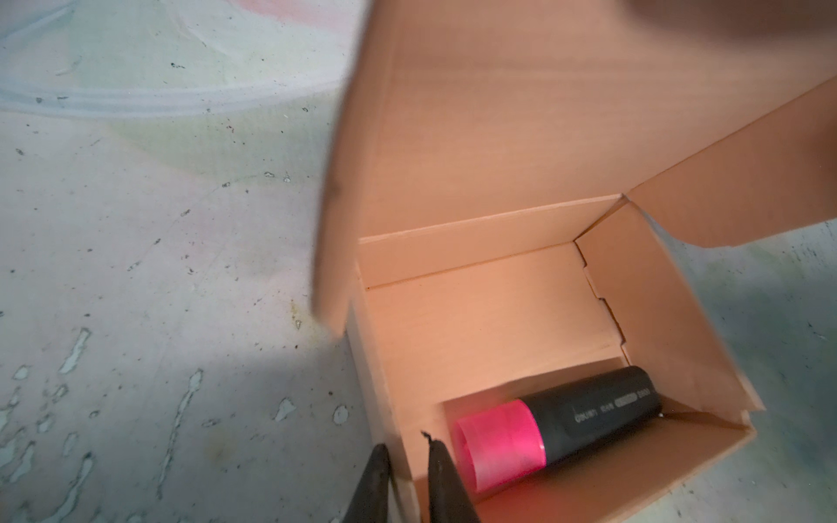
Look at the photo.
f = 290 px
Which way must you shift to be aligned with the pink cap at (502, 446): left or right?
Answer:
Should be right.
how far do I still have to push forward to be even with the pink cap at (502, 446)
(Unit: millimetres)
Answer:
15 millimetres.
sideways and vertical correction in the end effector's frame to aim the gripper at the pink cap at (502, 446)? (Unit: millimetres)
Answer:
Move 38 millimetres to the right and 21 millimetres down.
